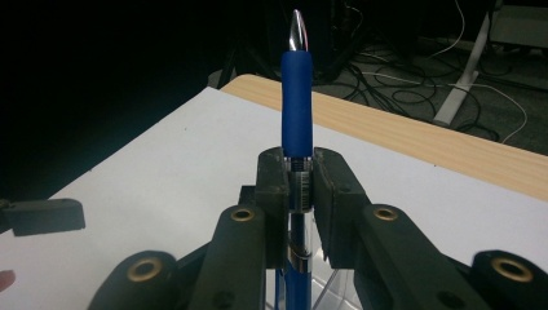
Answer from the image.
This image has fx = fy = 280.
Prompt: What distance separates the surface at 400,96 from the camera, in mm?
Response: Approximately 1470 mm.

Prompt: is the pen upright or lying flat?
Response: It's upright, with its silver tip pointing up.

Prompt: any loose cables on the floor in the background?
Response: Yes, there are cables tangled on the floor at the upper right.

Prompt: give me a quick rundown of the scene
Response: A dark gripper has a blue pen between its jaws, over a white surface with a light wood edge behind it. The background is mostly dark, with cables on the floor at the upper right. Another dark piece pokes in from the left edge.

